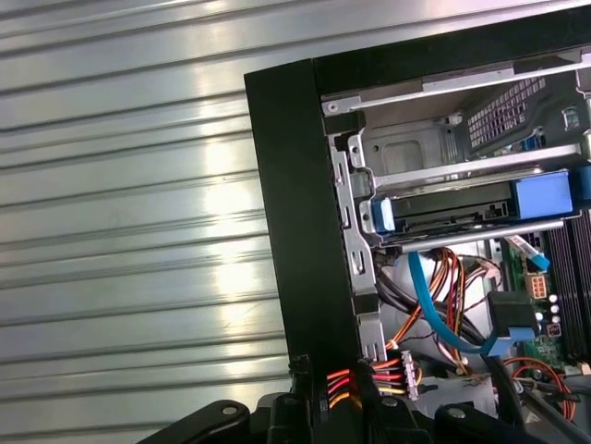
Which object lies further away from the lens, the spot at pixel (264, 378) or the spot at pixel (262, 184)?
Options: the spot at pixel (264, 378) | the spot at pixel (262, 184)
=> the spot at pixel (264, 378)
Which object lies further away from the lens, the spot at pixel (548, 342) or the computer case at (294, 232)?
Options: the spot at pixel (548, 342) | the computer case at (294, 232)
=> the spot at pixel (548, 342)
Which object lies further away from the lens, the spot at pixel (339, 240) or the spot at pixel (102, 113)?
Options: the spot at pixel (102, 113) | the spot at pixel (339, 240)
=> the spot at pixel (102, 113)
